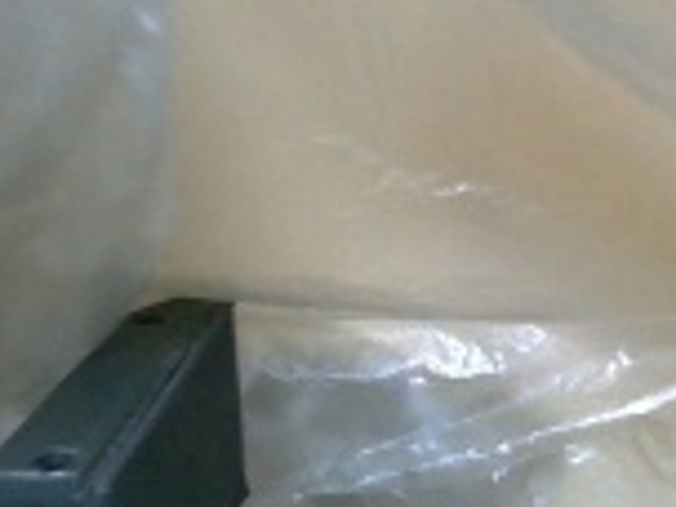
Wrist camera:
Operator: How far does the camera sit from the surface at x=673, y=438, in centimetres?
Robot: 15.9 cm
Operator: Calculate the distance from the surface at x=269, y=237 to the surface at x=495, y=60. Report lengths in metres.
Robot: 0.048 m
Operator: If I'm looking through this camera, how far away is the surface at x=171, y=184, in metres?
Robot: 0.170 m
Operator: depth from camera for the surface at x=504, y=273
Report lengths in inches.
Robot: 6.3 in
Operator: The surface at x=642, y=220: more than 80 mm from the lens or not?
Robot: yes
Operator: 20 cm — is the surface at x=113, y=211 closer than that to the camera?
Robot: yes
